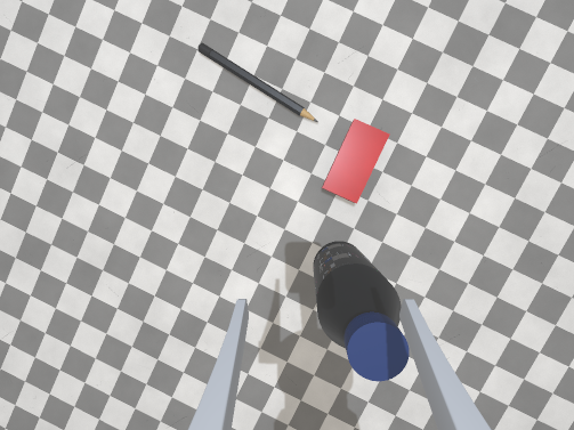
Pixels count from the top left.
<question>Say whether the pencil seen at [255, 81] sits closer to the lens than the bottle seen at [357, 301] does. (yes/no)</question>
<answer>no</answer>
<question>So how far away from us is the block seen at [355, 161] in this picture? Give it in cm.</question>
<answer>29.9</answer>
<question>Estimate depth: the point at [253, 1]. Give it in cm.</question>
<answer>31.4</answer>
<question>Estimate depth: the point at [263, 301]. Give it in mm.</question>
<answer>335</answer>
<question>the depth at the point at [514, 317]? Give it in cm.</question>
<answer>32.0</answer>
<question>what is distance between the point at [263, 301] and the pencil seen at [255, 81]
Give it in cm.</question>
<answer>23.1</answer>
